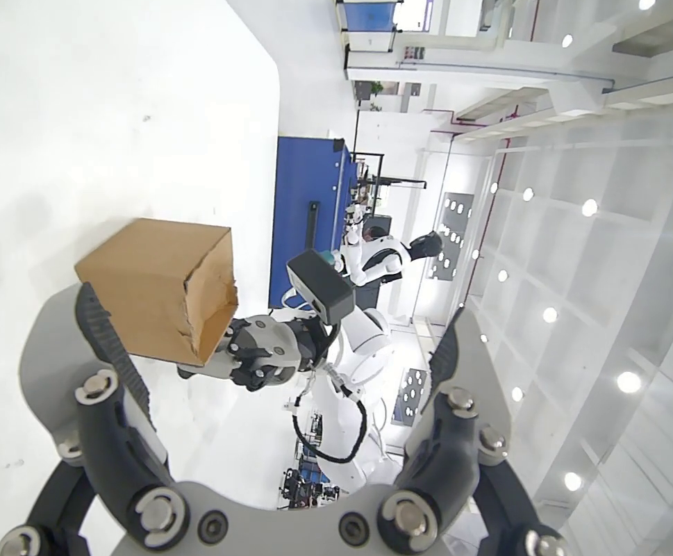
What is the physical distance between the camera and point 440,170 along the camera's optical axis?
24.697 ft

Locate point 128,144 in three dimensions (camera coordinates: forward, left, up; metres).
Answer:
(0.235, 0.158, 0.104)

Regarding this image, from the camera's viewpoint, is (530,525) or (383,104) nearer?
(530,525)

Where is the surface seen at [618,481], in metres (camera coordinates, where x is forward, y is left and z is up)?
(5.003, -4.155, -2.973)

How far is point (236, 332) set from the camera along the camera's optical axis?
0.320 m

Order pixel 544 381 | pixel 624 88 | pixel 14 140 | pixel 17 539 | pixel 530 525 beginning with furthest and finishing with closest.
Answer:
pixel 544 381, pixel 624 88, pixel 14 140, pixel 530 525, pixel 17 539

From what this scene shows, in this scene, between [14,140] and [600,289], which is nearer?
[14,140]

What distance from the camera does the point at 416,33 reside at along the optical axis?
6.012m

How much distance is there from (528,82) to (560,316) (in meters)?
3.877

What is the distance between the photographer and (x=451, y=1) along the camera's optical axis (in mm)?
5805

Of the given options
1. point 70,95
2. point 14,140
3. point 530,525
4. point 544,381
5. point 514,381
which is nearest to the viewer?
point 530,525

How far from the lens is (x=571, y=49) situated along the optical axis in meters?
5.415

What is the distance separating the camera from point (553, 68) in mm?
5688

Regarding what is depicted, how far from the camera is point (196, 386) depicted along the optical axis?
41.4 cm

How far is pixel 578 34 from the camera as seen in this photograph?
529.2cm

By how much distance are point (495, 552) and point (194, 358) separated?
0.203 m

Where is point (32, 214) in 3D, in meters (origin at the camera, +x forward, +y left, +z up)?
(0.160, 0.170, 0.037)

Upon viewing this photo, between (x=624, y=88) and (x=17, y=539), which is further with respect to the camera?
(x=624, y=88)

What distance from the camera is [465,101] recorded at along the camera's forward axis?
293.61 inches

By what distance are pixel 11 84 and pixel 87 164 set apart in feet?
0.202

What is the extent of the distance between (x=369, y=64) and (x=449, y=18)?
1443 mm

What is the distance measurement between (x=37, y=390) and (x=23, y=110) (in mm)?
171

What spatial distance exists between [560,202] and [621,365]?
2.819 metres
